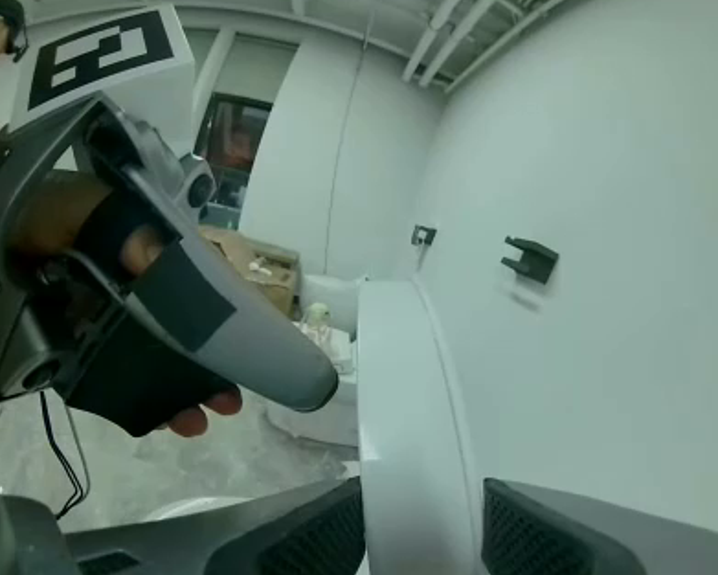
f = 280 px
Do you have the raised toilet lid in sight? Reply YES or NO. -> YES
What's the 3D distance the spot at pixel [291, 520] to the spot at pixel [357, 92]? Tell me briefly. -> 3.26 meters or so.
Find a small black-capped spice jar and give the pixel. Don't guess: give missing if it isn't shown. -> missing
